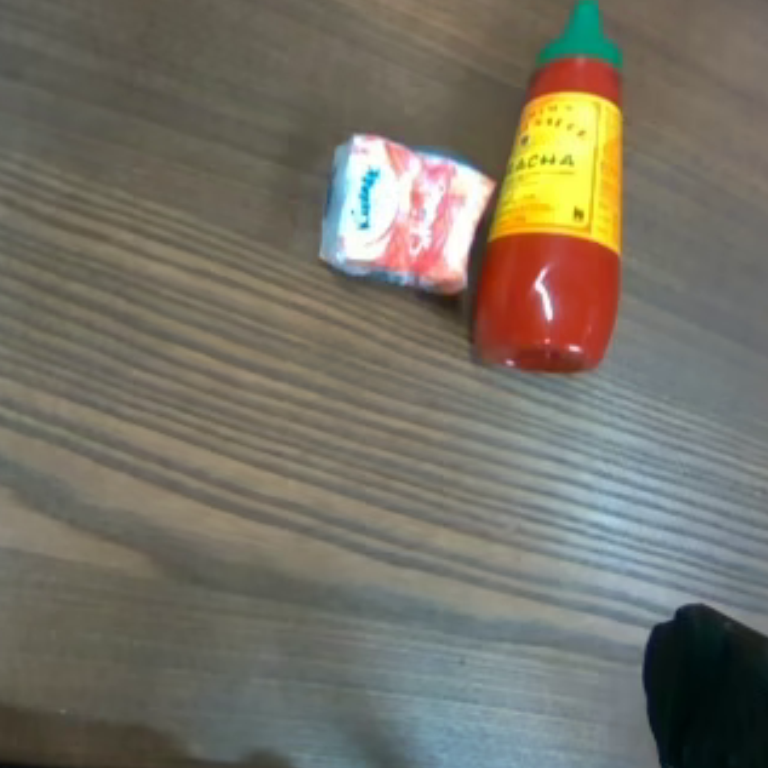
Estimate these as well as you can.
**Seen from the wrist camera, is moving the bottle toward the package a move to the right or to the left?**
left

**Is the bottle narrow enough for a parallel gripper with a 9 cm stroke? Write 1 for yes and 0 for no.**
1

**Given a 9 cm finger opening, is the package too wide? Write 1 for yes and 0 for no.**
0

